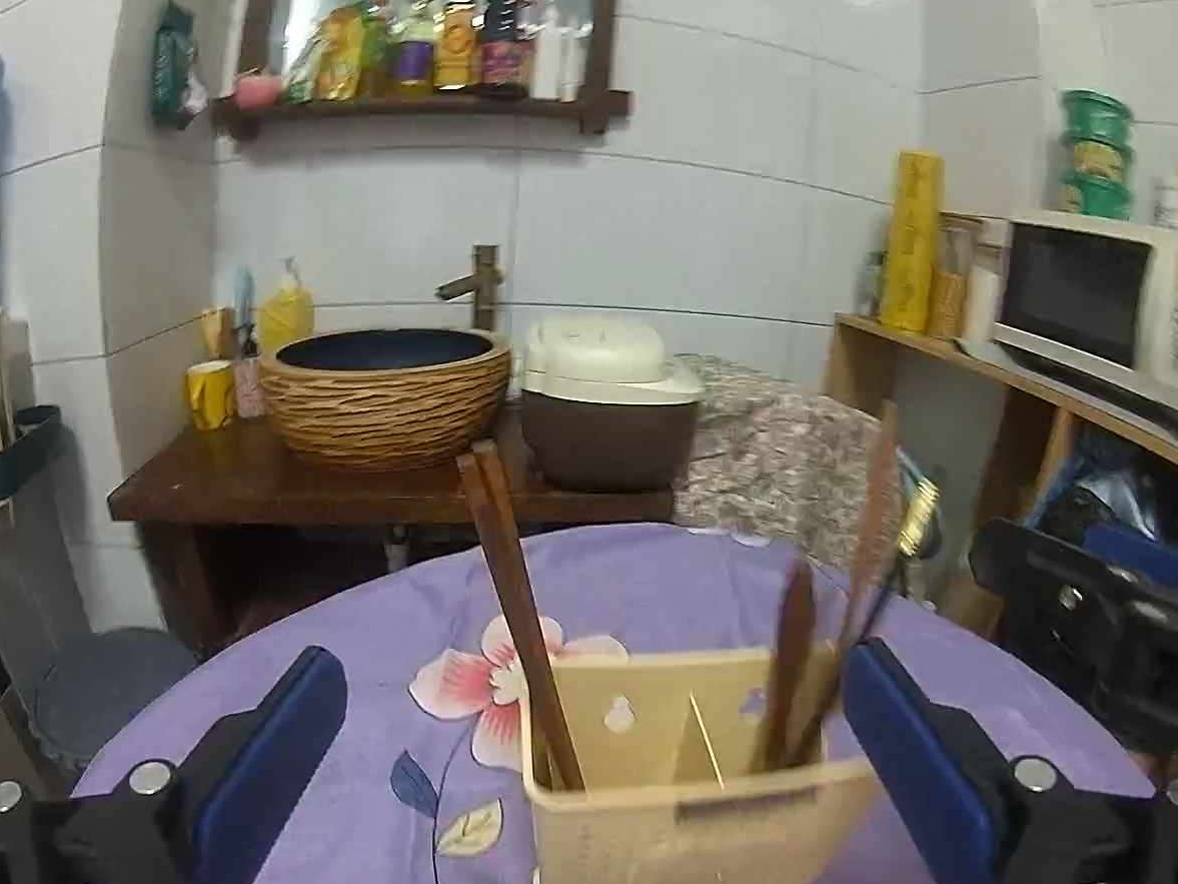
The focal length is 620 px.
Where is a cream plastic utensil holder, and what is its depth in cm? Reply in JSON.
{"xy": [680, 850], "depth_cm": 19.3}
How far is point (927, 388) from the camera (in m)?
1.196
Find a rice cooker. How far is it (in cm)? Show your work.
Location: (607, 407)
Opposite edges: (521, 398), (697, 410)
Apparent size = sqrt((697 - 521)^2 + (410 - 398)^2) = 176 px
Actual size: about 21.6 cm
Distance = focal length * actual size / apparent size = 620 * 21.6 / 176 = 76.1 cm
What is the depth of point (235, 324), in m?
0.977
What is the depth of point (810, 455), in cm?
80.1
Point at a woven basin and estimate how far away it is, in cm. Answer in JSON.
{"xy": [362, 398], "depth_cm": 71.1}
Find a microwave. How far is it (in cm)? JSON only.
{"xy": [1107, 330], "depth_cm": 64.3}
